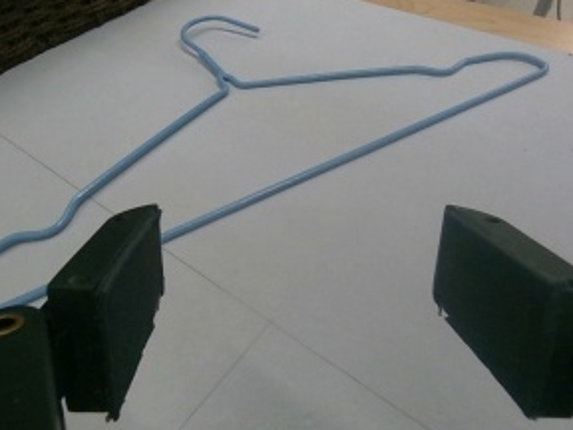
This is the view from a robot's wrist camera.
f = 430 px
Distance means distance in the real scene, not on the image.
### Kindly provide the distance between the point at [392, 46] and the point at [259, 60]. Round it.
4 in

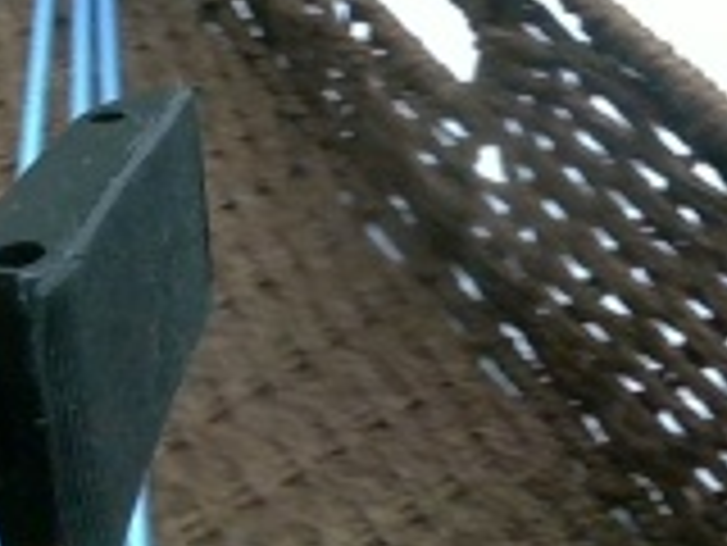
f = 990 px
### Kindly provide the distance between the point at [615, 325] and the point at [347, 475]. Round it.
3 in

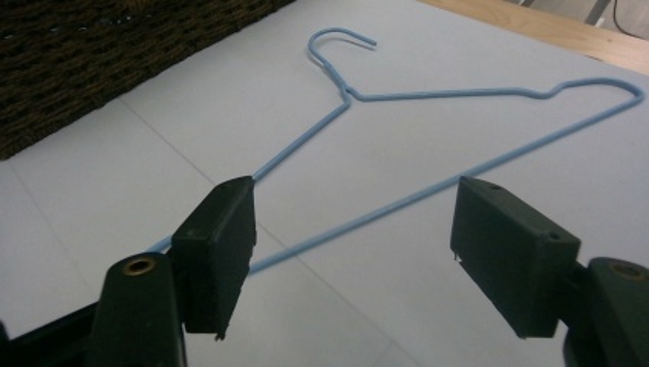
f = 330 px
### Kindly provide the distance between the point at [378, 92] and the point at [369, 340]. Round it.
7 in

